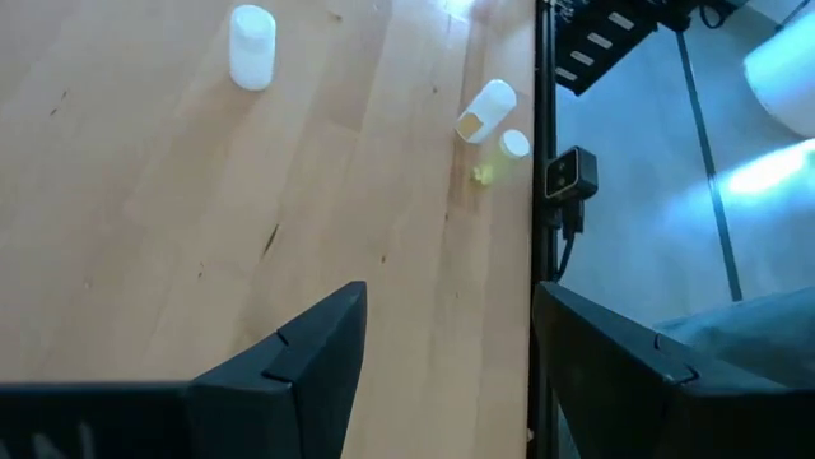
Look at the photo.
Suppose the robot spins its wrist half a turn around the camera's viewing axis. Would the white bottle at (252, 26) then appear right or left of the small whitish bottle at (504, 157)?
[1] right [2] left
1
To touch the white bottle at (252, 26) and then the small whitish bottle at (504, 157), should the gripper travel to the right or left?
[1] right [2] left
1
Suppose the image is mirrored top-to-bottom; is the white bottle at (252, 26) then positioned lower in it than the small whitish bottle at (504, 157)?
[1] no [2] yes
2
